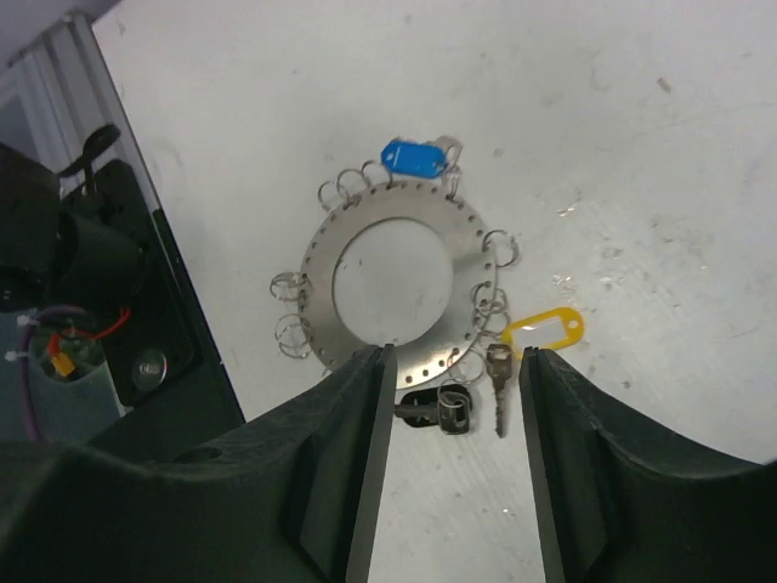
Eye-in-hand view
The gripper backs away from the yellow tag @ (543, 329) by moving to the left.
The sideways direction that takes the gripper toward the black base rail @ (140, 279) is left.
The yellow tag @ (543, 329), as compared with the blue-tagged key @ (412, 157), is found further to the right in the image.
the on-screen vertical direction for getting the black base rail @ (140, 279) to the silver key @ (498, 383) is down
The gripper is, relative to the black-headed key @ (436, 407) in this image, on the right.
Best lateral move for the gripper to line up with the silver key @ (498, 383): right.
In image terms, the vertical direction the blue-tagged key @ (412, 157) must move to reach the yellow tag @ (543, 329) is down.
